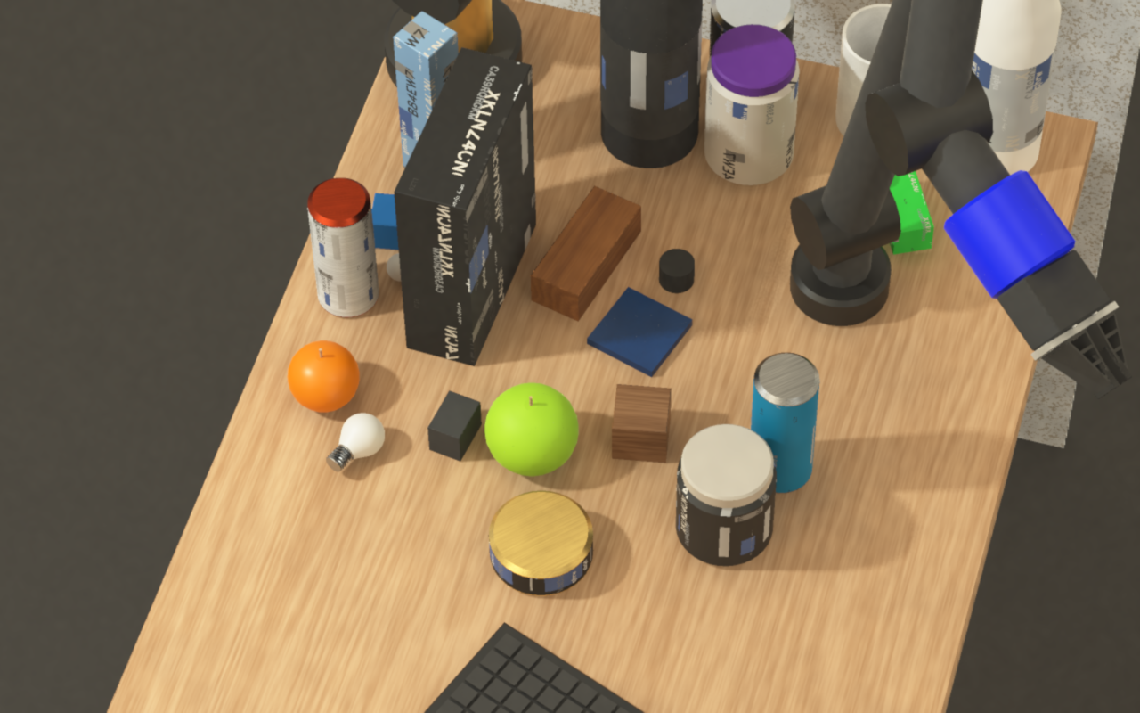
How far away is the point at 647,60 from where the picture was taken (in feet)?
9.713

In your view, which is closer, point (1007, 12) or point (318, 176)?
point (1007, 12)

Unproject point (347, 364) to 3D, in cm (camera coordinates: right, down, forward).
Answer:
(-18.6, 0.6, 289.7)

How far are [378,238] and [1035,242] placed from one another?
726 millimetres

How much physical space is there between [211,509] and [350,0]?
1.616 metres

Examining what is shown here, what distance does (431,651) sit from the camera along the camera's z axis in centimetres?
278.8

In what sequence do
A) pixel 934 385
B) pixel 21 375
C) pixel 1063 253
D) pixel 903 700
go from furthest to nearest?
1. pixel 21 375
2. pixel 934 385
3. pixel 903 700
4. pixel 1063 253

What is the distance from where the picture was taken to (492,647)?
9.097 ft

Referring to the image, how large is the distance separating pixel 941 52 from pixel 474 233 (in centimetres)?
49.7

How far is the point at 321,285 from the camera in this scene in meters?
2.958

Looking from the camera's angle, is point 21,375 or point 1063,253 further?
point 21,375

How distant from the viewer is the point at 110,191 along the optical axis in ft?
13.784

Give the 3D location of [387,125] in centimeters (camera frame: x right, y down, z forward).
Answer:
(-16.4, -20.8, 311.2)

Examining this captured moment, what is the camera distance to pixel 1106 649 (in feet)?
12.495

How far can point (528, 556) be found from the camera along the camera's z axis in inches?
110.17

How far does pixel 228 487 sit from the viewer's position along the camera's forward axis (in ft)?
9.459

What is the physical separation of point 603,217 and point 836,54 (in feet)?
2.041
